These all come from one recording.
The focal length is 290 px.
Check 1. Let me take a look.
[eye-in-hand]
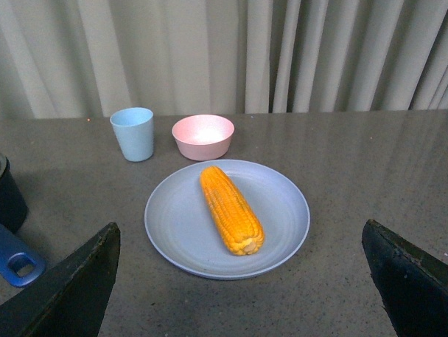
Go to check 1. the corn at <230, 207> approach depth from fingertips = 22 cm
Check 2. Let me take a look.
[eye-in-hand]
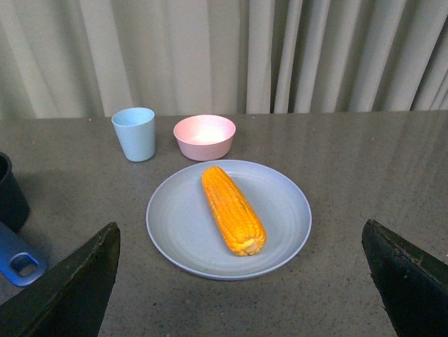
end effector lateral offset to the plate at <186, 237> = 5 cm left
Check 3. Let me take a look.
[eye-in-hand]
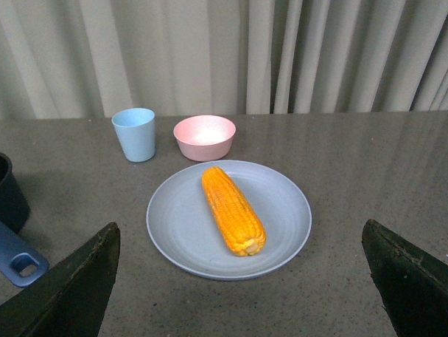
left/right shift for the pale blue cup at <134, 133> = 15 cm left
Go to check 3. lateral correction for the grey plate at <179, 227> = left
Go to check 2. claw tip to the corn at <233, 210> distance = 27 cm
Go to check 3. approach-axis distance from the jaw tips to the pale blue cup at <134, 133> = 39 cm
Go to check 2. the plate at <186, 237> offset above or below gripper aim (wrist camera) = 21 cm down
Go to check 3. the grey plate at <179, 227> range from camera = 40 cm
